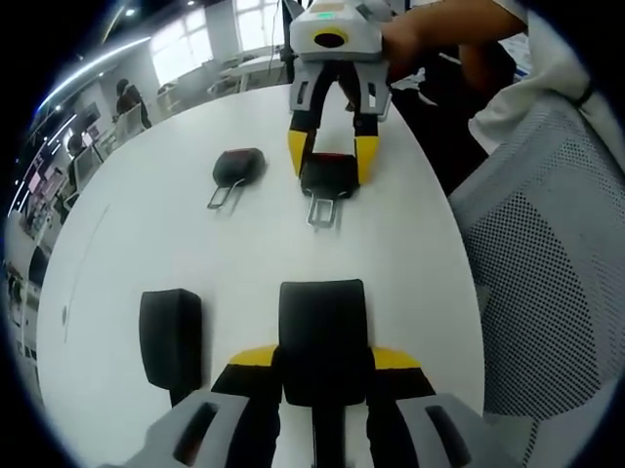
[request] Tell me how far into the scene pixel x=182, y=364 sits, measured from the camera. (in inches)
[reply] Pixel x=182, y=364 sits about 4 in away.
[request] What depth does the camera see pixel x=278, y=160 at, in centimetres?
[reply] Estimated at 23 cm.
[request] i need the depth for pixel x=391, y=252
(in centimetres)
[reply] 16 cm from the camera.
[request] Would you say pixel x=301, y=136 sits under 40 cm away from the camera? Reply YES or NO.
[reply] YES
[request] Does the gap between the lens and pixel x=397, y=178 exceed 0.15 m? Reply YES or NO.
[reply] YES
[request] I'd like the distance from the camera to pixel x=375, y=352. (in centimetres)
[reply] That's 9 cm.
